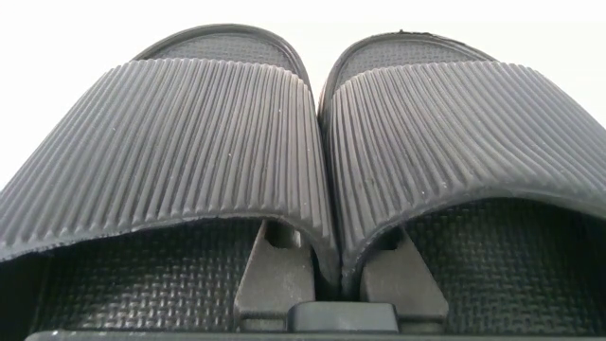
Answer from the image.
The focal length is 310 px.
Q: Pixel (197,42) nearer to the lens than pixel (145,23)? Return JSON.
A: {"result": true}
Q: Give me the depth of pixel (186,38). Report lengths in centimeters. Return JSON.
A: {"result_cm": 15.1}
